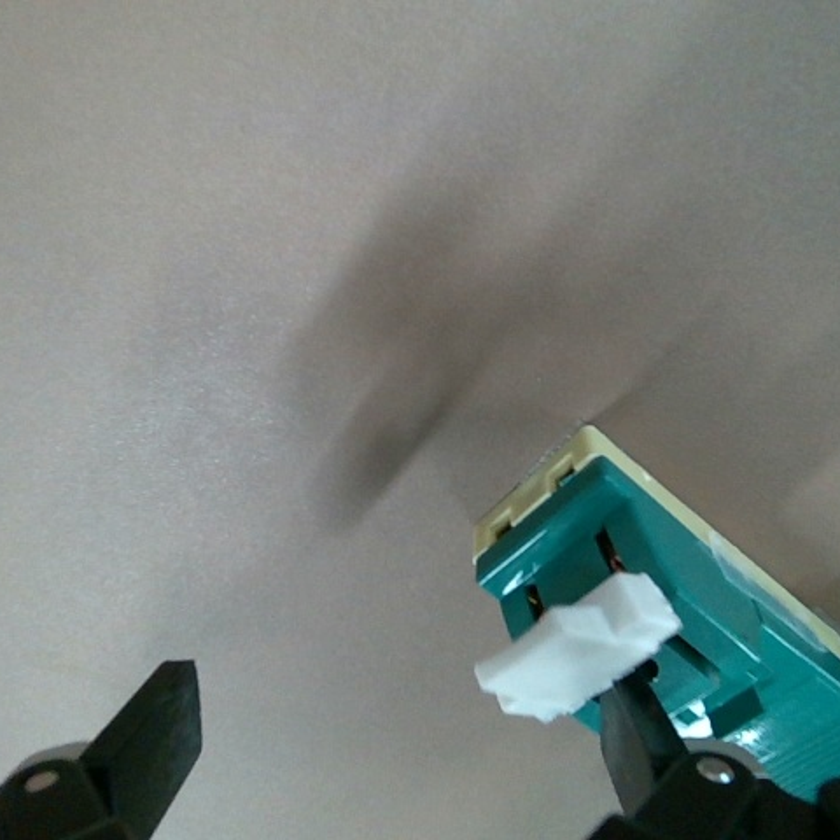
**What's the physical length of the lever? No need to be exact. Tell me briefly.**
around 4 centimeters

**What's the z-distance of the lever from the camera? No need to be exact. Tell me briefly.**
Roughly 13 centimeters.

